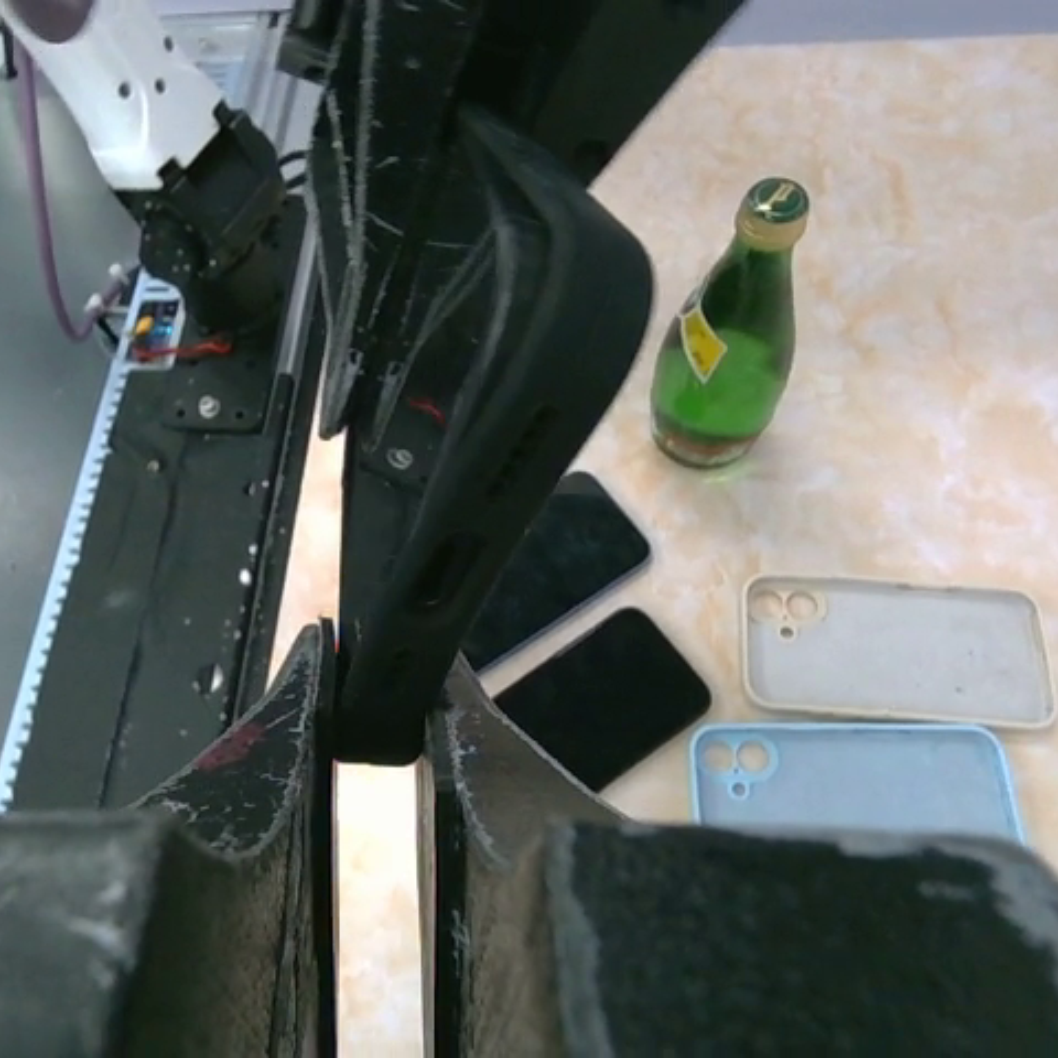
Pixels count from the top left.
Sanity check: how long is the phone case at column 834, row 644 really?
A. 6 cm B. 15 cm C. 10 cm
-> B
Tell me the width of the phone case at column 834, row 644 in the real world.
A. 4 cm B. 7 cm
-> B
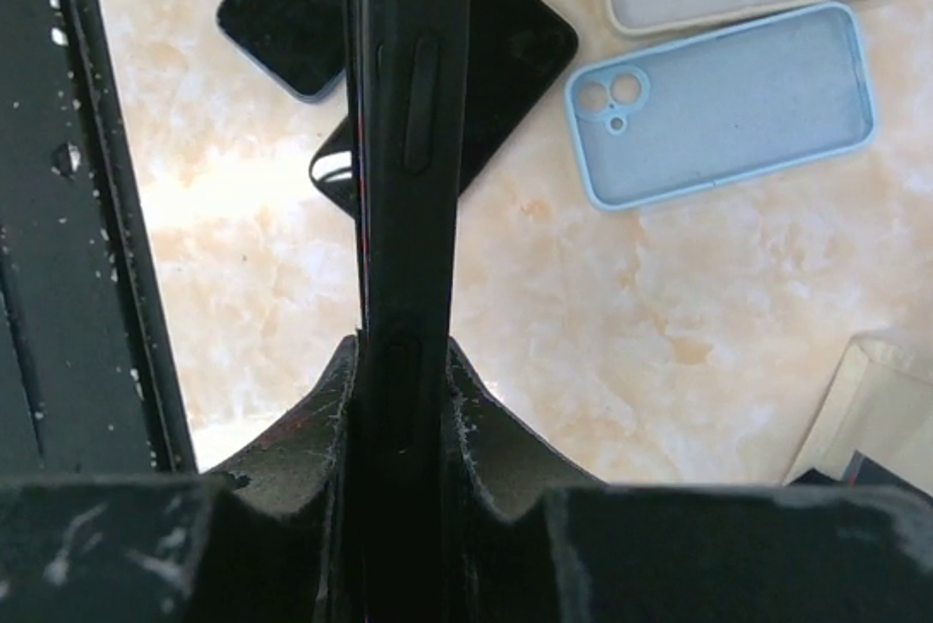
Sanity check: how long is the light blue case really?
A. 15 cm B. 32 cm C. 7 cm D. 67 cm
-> A
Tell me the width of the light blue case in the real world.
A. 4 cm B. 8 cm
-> B
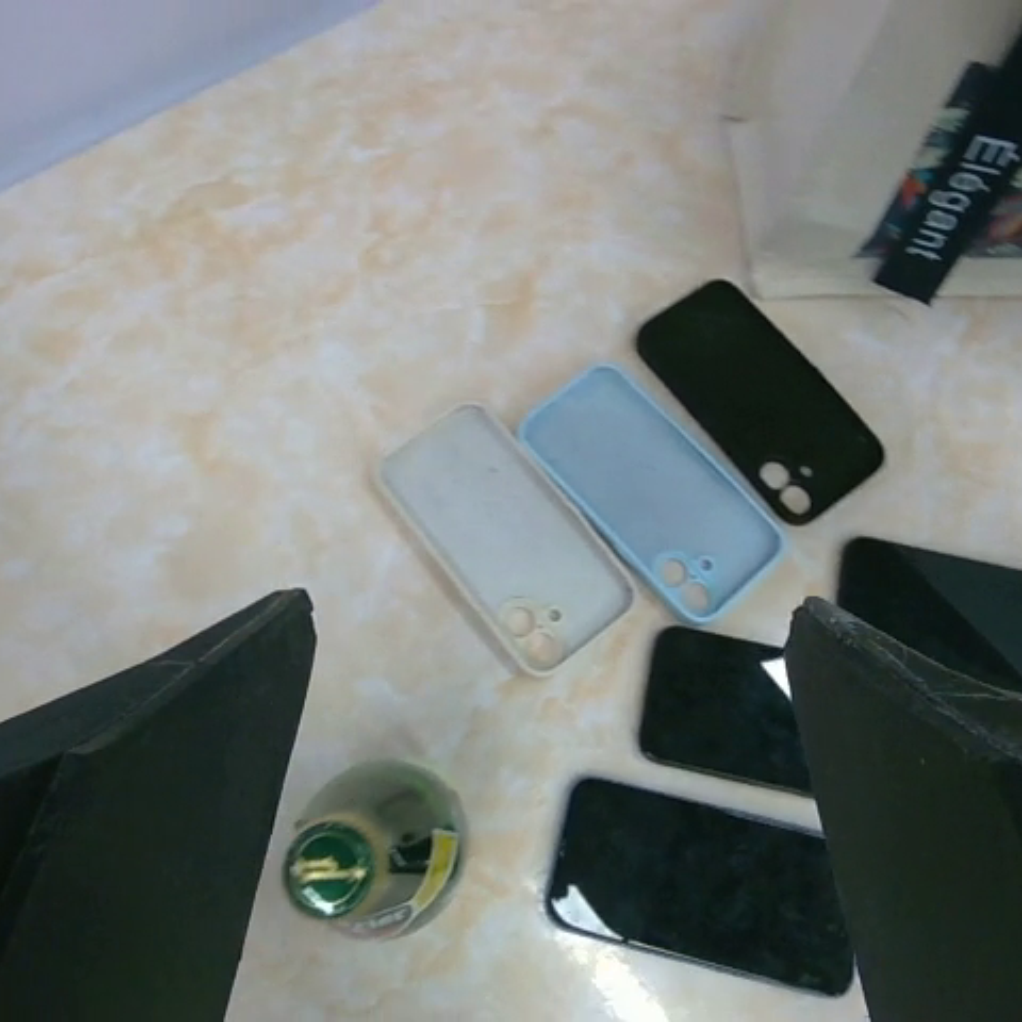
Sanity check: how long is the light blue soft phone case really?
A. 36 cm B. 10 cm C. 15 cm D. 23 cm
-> C
